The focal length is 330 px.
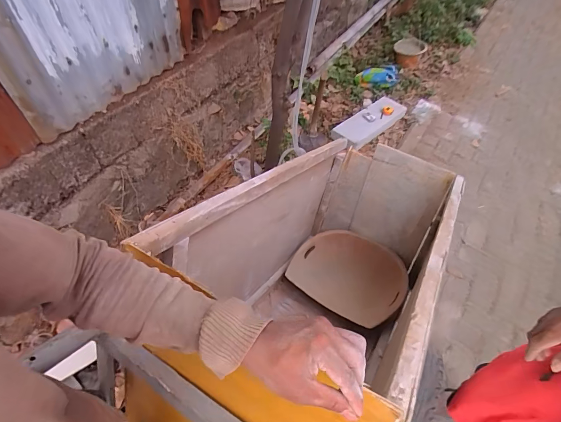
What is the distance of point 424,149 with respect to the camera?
78.82 inches

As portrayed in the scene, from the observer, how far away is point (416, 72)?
2.45m

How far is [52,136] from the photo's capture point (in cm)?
112.9

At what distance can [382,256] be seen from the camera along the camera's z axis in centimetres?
130.8

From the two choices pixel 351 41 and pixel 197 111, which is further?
pixel 351 41

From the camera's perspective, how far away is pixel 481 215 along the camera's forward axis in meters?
1.71

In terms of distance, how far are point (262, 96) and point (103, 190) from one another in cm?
106.7

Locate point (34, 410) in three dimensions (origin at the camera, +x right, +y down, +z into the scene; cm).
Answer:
(-21.7, 17.5, 29.2)

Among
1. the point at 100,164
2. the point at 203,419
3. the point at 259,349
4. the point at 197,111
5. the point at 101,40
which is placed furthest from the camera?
the point at 197,111

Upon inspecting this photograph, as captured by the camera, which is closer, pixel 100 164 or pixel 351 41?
pixel 100 164

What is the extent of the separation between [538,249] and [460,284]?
0.47 m

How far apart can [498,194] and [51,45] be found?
6.763 feet

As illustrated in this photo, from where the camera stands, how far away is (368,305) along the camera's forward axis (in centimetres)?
121.8

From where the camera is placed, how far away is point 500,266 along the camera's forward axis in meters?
1.56

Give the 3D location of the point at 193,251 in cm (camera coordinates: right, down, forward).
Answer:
(-19.9, 9.3, 76.2)

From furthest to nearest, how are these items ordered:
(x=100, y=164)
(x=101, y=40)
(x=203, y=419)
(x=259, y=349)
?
(x=100, y=164)
(x=101, y=40)
(x=203, y=419)
(x=259, y=349)

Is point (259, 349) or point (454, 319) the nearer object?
point (259, 349)

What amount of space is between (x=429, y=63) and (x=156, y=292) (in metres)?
2.65

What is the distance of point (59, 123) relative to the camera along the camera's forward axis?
3.718 feet

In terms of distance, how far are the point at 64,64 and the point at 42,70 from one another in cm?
6.9

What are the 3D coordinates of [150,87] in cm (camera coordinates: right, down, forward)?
(-54.0, -50.9, 138.3)

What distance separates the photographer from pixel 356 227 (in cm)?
143.4

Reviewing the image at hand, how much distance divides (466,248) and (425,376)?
955mm
